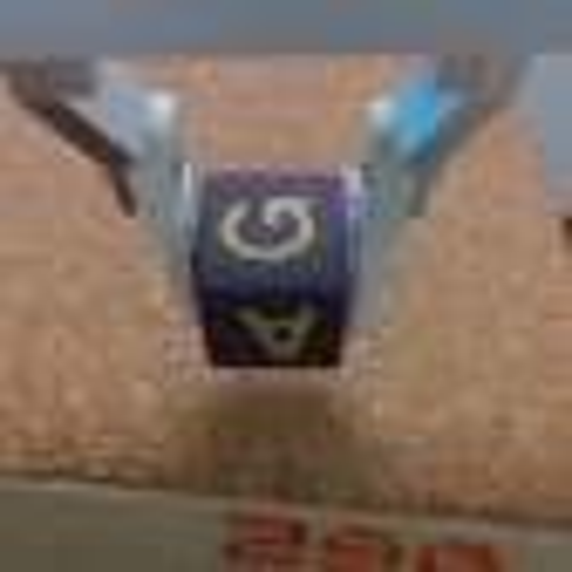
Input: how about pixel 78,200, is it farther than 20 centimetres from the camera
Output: Yep.
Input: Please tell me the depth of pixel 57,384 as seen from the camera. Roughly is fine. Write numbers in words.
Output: Twenty-one centimetres.
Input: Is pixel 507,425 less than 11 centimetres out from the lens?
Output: Nope.
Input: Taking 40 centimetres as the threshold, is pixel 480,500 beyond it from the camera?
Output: Nope.
